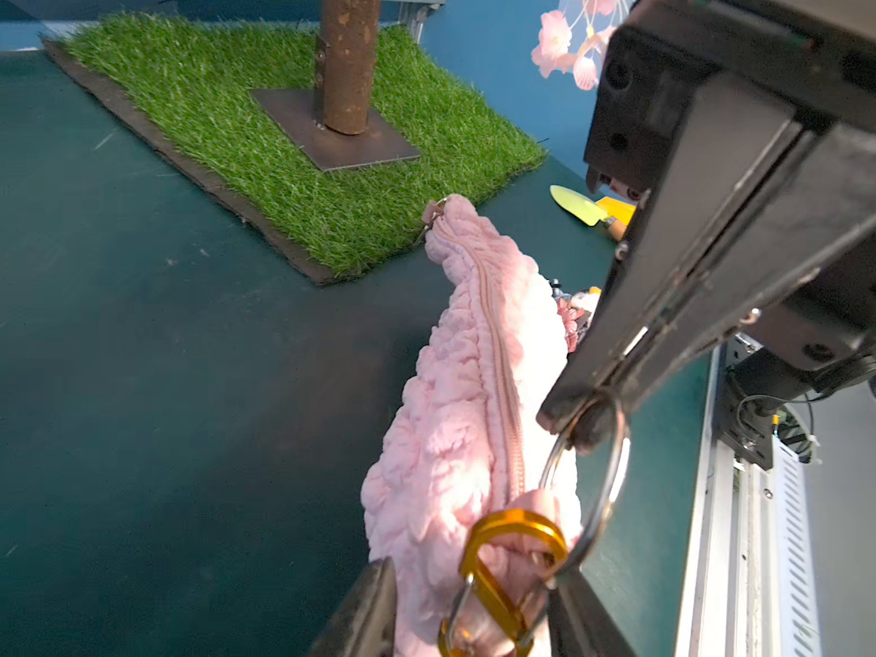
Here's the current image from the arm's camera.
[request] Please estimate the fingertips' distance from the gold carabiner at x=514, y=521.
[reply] 13 mm.
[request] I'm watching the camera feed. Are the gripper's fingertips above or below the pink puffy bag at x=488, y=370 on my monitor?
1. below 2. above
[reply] 1. below
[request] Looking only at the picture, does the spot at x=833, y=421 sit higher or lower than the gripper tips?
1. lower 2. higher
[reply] 2. higher
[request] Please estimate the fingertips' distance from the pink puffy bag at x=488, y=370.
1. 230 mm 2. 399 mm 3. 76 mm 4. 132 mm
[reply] 3. 76 mm
